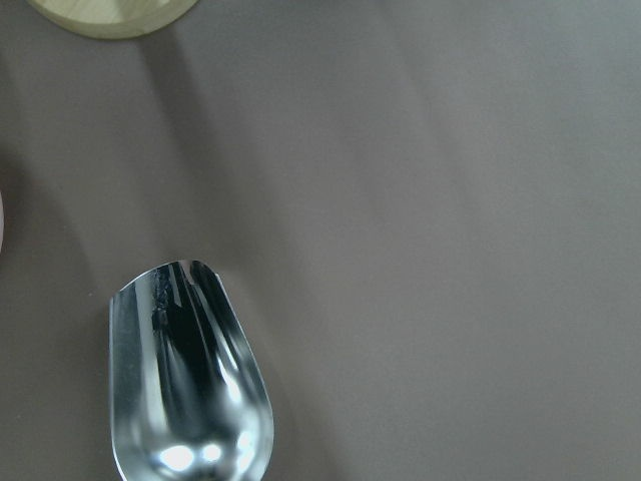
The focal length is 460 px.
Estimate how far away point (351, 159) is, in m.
0.293
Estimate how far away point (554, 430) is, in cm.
30.0
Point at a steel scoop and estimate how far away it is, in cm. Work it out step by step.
Position in the image: (192, 420)
Endpoints: (110, 370), (258, 370)
Apparent span = 258 - 110 = 148 px
Physical span ≈ 8.8 cm
Distance from the camera = focal length * physical span / apparent span = 460 * 8.8 / 148 = 27.4 cm
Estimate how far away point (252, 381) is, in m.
0.277
